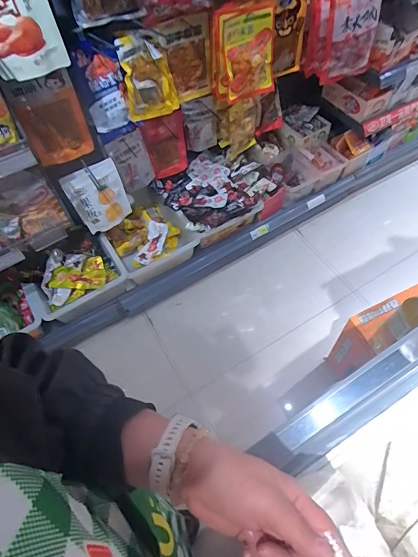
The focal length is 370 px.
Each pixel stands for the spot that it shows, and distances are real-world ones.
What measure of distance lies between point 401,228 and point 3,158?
1750 mm

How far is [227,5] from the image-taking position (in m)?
0.986

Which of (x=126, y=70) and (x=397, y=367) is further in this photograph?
(x=126, y=70)

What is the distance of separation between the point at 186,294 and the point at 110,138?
669 mm

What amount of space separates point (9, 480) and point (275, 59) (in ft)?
4.331

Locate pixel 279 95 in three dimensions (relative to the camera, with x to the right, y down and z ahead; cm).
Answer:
(27.8, -72.5, 146.3)

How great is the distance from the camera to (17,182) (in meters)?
1.104

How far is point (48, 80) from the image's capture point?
3.105 ft

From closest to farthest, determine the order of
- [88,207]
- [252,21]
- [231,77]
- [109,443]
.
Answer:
[109,443] < [252,21] < [231,77] < [88,207]

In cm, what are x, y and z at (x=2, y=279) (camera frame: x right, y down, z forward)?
(-76.8, 0.2, 138.9)

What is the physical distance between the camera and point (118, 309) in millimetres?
1426

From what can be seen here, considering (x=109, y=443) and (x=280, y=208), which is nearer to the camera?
(x=109, y=443)

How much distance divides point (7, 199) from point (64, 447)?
3.332 feet

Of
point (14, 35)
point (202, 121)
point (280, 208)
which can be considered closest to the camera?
point (14, 35)

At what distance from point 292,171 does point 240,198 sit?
0.965 feet

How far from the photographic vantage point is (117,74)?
1.028 m

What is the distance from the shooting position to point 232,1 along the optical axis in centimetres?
99.0

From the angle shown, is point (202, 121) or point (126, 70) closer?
point (126, 70)

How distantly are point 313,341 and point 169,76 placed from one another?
1.031 m

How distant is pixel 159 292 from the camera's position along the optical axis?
148.8cm

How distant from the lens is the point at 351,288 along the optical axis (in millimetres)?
1501

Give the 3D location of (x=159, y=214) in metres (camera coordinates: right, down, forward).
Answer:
(-0.209, -0.269, 1.562)

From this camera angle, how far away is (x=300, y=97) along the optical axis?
1.524 metres
